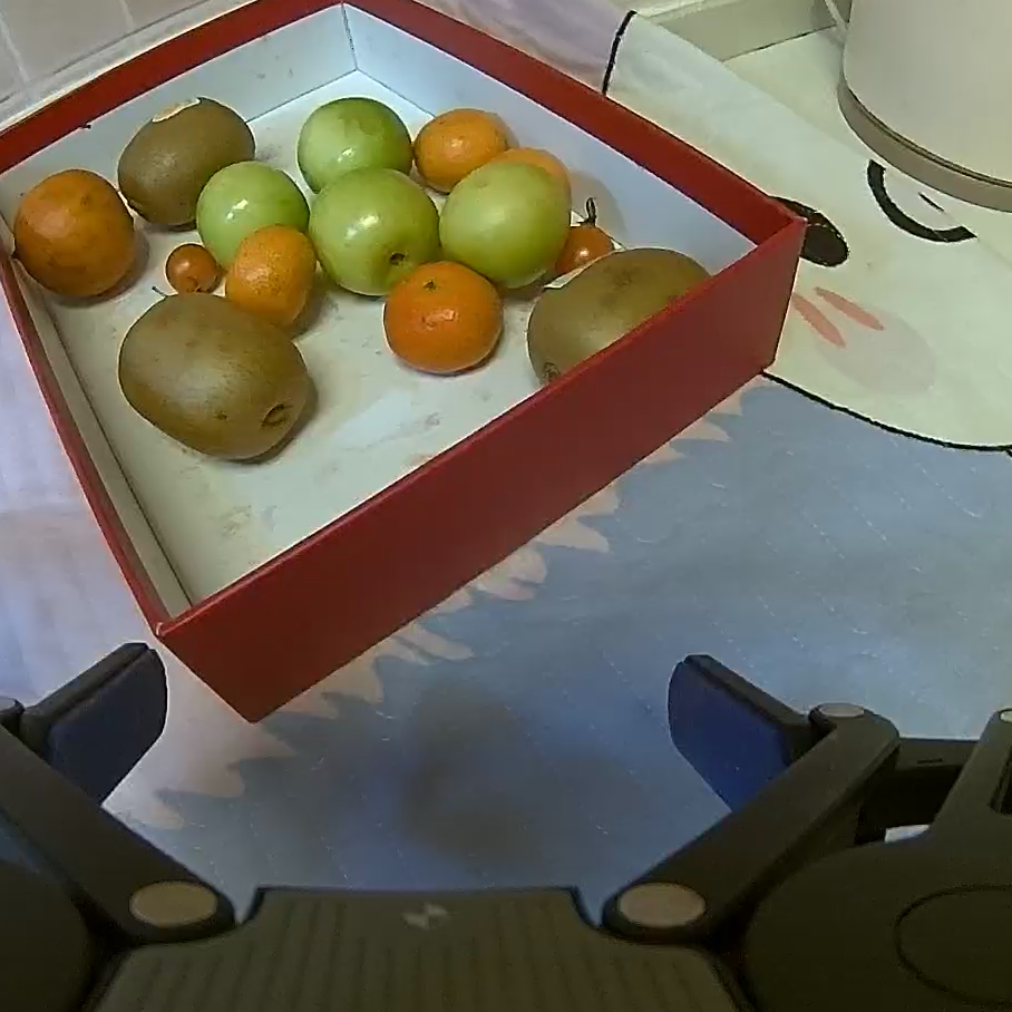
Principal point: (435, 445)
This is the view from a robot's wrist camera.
(1) Assuming the axes x forward, y right, z down, what is the location of the white kettle in cm relative to the camera?
Solution: 32.5, 25.8, -18.5
